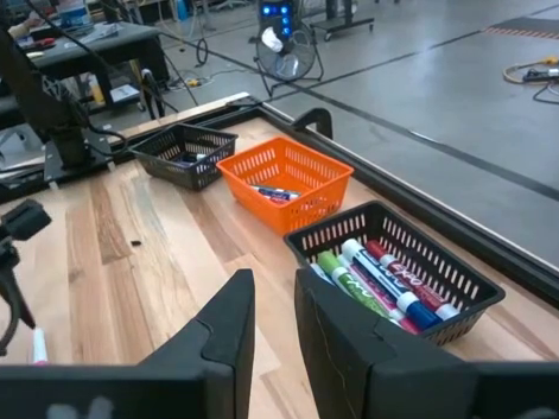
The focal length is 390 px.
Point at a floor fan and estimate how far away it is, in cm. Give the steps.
Pixel: (286, 58)
Edges: (256, 52), (314, 32)
Apparent size = sqrt((314 - 256)**2 + (52 - 32)**2) = 61 px
Actual size ~ 54.1 cm
Depth = focal length * actual size / apparent size = 390 * 54.1 / 61 = 345.9 cm
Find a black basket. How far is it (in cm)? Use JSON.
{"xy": [368, 223], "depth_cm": 40.1}
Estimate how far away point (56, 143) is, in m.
0.674
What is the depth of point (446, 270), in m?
0.320
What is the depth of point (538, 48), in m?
3.216
